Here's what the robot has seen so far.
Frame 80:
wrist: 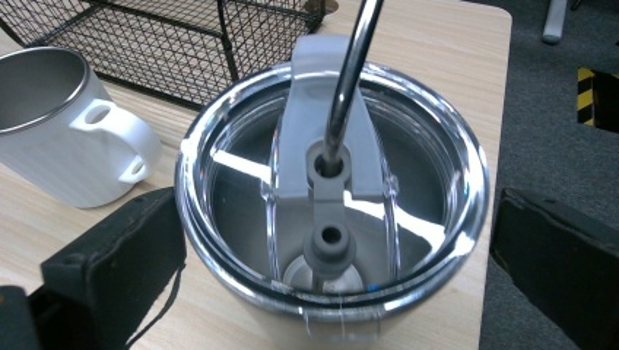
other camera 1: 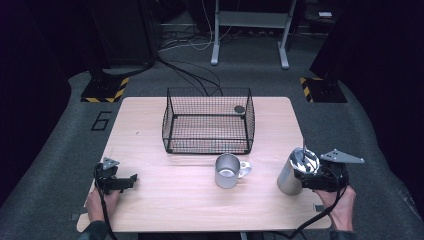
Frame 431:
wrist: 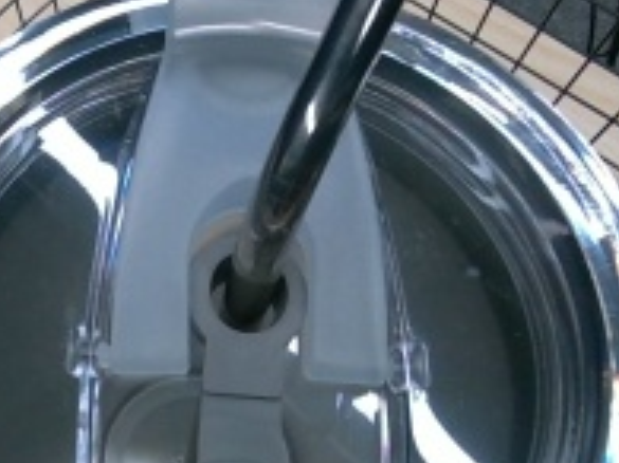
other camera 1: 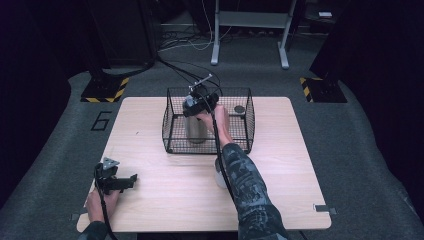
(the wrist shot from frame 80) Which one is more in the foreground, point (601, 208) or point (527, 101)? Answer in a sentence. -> The closer one is point (601, 208).
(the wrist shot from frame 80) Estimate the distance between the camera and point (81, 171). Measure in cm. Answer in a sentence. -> Its depth is about 22.7 centimeters.
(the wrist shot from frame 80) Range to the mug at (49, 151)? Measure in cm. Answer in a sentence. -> It's 20.3 centimeters away.
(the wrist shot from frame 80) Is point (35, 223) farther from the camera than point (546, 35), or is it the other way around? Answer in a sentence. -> Point (546, 35), it's more distant.
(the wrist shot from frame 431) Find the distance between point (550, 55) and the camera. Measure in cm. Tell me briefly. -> Around 31.9 centimeters.
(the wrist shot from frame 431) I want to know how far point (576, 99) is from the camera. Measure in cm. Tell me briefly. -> 30.2 centimeters.
